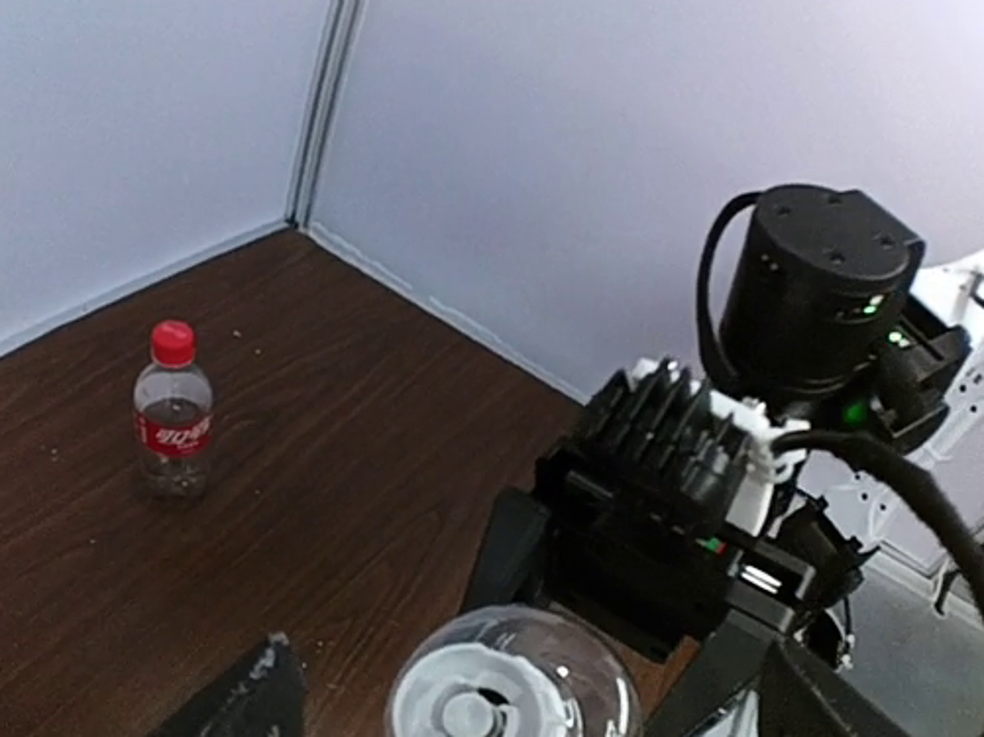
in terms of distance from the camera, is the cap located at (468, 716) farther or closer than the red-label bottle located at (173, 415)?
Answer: closer
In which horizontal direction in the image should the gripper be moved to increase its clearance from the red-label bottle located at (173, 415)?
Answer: right
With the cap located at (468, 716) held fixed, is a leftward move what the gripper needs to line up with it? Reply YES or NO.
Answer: YES
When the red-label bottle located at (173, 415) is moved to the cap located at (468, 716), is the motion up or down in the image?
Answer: down
